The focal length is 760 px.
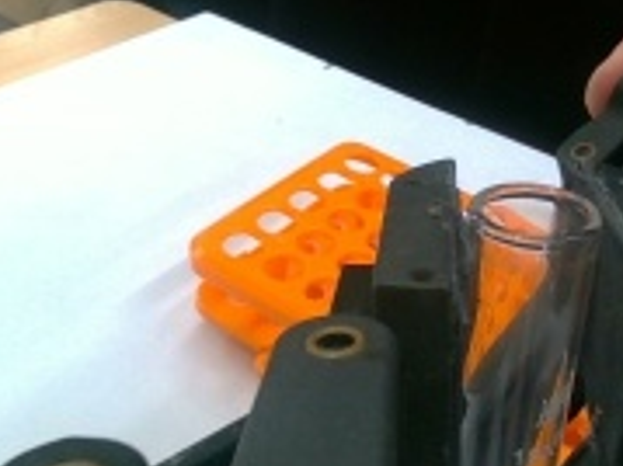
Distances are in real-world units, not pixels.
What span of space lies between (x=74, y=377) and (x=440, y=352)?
289 millimetres

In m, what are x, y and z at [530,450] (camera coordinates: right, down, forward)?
(0.026, 0.025, 0.086)

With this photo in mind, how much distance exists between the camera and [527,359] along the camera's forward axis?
83mm

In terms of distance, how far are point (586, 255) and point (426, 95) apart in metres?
1.229

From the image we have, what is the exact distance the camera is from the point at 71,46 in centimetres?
62.0

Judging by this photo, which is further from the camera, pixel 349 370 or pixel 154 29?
pixel 154 29

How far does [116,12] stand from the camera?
678 millimetres

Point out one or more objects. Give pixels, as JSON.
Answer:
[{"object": "clear glass test tube", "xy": [534, 321]}]

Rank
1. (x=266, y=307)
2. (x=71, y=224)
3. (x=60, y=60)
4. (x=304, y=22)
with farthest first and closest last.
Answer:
1. (x=304, y=22)
2. (x=60, y=60)
3. (x=71, y=224)
4. (x=266, y=307)

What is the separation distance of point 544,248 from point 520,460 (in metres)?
0.025

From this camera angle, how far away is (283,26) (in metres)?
1.465

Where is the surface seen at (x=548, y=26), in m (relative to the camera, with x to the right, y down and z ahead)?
(0.347, -0.305, 1.064)

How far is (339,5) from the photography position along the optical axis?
1345mm

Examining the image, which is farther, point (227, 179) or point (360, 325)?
point (227, 179)

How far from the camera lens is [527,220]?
0.293 ft

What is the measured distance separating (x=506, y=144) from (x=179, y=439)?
0.972ft

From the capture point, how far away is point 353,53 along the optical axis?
1364mm

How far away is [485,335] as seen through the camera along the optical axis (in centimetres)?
8.3
